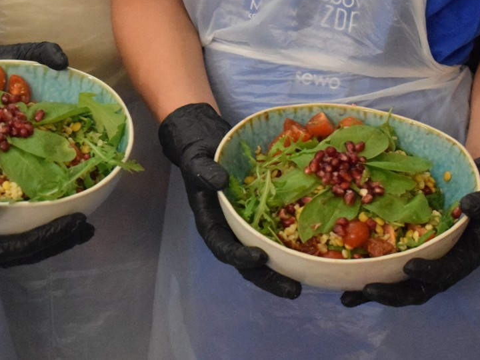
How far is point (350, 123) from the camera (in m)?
0.82
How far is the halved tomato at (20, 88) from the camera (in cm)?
89.1
